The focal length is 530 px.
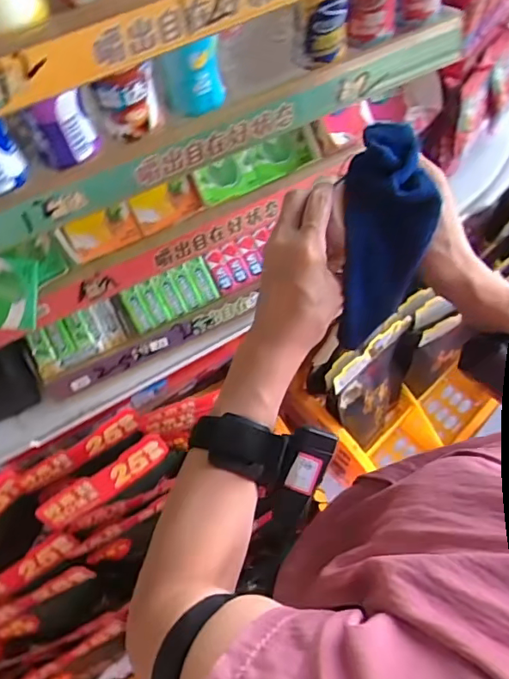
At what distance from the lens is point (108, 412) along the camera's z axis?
64.8 centimetres

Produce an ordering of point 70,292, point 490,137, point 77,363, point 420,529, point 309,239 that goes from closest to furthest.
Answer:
point 420,529 < point 309,239 < point 70,292 < point 77,363 < point 490,137

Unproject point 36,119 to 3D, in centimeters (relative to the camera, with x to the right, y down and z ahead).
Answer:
(-15.9, -16.0, 38.6)

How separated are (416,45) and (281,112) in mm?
138

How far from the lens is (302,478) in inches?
14.22

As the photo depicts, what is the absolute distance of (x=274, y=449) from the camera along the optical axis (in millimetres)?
344

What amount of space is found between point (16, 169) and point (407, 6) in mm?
367

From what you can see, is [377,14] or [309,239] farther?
[377,14]

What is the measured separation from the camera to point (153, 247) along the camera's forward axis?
0.537 meters

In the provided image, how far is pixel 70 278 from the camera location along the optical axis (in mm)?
522

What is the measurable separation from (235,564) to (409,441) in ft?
2.585

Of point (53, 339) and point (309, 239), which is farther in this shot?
point (53, 339)

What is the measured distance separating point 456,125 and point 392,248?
1.417 feet

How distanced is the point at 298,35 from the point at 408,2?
10.8 centimetres

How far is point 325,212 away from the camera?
0.364 meters

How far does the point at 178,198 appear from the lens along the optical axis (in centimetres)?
52.4

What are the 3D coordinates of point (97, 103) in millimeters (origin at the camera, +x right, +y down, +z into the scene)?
(-120, -180, 405)

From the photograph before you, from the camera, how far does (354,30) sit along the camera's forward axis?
46.8 centimetres

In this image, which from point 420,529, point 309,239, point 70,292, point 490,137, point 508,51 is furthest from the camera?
point 490,137

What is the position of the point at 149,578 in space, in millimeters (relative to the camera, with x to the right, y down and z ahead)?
(-63, 144, 318)

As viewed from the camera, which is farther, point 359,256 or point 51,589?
point 51,589

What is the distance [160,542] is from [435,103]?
523 millimetres

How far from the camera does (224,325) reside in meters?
0.665
